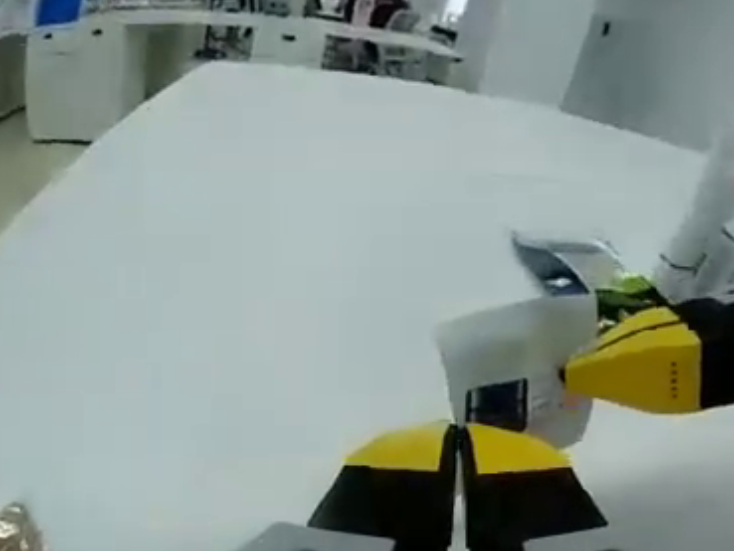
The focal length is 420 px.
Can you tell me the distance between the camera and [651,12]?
2.076 m

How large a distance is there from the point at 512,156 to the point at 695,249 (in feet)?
1.079

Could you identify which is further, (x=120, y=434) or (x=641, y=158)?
(x=641, y=158)

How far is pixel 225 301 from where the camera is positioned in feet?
0.771

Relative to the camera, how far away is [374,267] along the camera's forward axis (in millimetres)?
287

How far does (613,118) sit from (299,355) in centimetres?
325.1

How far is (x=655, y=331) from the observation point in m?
0.105

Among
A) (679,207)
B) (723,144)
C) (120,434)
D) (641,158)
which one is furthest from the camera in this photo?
(641,158)

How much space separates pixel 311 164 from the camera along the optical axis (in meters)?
0.415

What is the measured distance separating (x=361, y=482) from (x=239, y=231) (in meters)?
0.240

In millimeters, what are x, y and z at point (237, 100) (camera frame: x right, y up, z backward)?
(-204, 252, -572)

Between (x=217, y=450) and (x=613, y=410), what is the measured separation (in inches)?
8.01

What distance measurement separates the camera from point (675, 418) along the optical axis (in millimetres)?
192

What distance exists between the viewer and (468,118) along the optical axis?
69.8 centimetres

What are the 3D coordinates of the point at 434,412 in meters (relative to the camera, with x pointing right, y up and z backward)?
(0.030, -0.067, -0.195)

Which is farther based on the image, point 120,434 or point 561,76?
point 561,76

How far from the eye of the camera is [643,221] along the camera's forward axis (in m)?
0.439

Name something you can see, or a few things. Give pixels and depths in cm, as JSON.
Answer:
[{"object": "large white table", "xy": [235, 243], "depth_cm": 28.2}]
